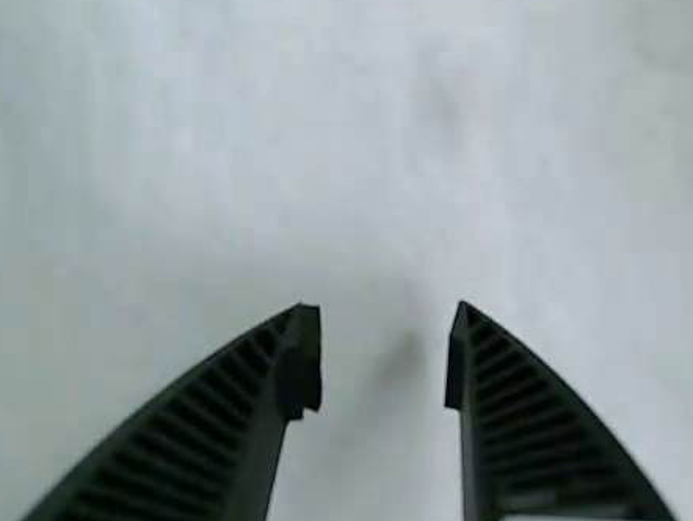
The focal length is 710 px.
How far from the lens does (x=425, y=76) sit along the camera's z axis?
0.149 meters

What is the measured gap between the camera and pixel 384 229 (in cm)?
15.1

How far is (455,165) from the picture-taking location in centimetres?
14.9

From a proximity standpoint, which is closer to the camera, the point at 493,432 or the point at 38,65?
the point at 493,432

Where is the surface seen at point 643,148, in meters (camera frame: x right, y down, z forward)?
(0.061, -0.023, 0.143)

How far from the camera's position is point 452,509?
0.150 metres

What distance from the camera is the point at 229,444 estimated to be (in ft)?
0.331

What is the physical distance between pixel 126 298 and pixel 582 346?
0.323 ft

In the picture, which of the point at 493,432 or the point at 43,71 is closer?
the point at 493,432

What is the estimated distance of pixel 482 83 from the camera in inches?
5.81

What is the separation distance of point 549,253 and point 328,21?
0.225ft

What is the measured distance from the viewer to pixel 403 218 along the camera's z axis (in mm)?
151

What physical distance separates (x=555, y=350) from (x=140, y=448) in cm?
8.6

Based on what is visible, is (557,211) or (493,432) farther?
(557,211)

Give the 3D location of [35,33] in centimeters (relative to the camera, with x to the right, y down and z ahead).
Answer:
(-7.1, -5.2, 16.0)

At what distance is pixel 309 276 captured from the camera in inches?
6.04

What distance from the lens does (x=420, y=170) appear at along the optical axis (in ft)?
0.492

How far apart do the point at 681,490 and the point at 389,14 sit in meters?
0.114

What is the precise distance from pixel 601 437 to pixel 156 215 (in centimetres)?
10.4

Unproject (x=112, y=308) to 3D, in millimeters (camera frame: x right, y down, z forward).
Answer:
(-52, 11, 159)

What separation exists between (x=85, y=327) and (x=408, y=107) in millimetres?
86
